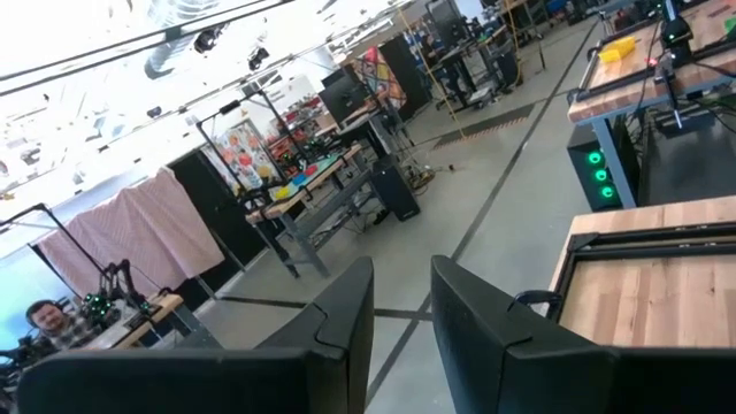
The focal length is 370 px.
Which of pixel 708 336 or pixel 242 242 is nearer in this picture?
pixel 708 336

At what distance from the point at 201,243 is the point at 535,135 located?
416.4 cm

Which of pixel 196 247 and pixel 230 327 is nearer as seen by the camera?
pixel 230 327

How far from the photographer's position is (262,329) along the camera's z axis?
347.5 cm

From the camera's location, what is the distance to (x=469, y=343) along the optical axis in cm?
7.6

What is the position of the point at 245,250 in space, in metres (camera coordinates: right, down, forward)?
(-1.795, 0.574, 5.348)

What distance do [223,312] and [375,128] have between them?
2845mm

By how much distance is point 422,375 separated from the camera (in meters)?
1.954

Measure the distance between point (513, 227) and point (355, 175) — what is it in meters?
1.863

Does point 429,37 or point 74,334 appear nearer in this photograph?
point 74,334

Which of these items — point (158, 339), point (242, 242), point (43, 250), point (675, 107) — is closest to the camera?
point (675, 107)

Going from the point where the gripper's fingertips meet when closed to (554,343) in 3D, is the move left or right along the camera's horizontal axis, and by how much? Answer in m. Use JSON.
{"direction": "right", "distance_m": 0.020}

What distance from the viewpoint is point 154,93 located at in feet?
15.679

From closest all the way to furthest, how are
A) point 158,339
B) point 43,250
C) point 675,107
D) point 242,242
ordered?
point 675,107
point 158,339
point 43,250
point 242,242

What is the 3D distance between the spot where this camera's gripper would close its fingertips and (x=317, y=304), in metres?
0.042

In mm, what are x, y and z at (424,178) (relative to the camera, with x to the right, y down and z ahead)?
(666, -383, 4565)

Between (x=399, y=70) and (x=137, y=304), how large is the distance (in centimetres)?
492.1

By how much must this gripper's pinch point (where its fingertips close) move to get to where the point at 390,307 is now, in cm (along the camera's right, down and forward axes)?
(13.4, 68.1, 256.9)

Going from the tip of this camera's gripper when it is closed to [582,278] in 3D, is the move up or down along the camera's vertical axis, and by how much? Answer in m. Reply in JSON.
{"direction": "down", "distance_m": 0.129}

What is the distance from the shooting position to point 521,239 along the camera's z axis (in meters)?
2.544

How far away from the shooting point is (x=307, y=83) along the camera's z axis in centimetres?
570.7

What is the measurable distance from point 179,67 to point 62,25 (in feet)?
6.350

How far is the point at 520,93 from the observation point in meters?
5.718

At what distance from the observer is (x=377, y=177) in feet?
12.346

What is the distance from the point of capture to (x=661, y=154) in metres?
2.284

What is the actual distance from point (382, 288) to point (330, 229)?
1.300 meters

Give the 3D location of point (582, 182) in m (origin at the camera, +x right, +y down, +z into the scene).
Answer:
(1.302, -0.171, 2.273)
